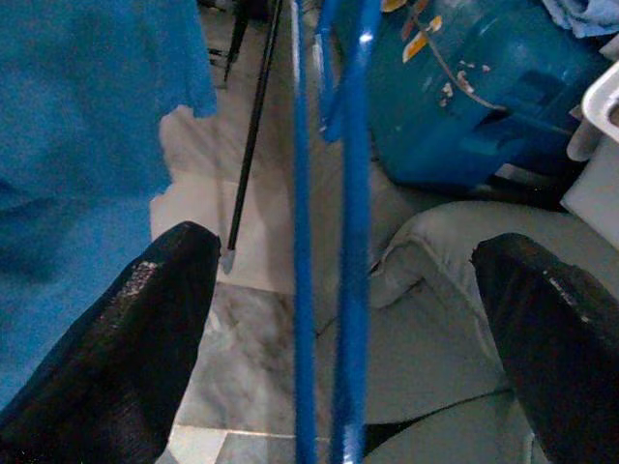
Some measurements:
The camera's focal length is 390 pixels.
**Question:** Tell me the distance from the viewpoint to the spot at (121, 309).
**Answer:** Maybe 0.06 meters.

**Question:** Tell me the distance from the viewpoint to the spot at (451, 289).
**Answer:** Maybe 0.43 meters.

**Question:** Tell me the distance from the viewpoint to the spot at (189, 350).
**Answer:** Maybe 0.08 meters.

